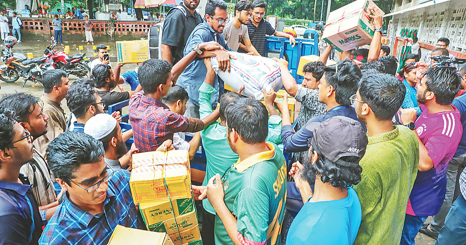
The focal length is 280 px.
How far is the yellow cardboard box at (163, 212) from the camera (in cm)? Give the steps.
Opposite edges: (141, 213), (192, 203)
Actual size ≈ 27.8 cm
Size in pixels = √((192 - 141)² + (213 - 203)²) = 52 px
Distance from the camera = focal length × actual size / size in pixels = 280 × 27.8 / 52 = 149.7 cm
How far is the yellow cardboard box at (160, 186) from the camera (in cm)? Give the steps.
Opposite edges: (130, 185), (190, 179)
Actual size ≈ 31.1 cm
Size in pixels = √((190 - 130)² + (185 - 179)²) = 60 px
Distance from the camera = focal length × actual size / size in pixels = 280 × 31.1 / 60 = 145.1 cm
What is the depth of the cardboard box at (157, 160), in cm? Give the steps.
Opposite edges: (132, 160), (189, 159)
Actual size ≈ 31.6 cm
Size in pixels = √((189 - 132)² + (160 - 159)²) = 57 px
Distance from the camera = focal length × actual size / size in pixels = 280 × 31.6 / 57 = 155.2 cm
